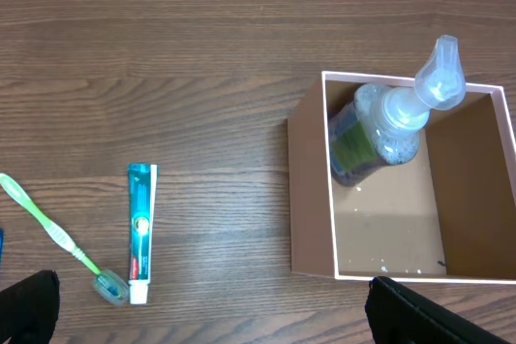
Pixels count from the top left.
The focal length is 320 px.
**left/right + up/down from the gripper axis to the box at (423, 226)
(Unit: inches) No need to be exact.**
Right 10 in and down 6 in.

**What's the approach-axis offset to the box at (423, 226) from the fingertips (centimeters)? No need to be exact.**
24 cm.

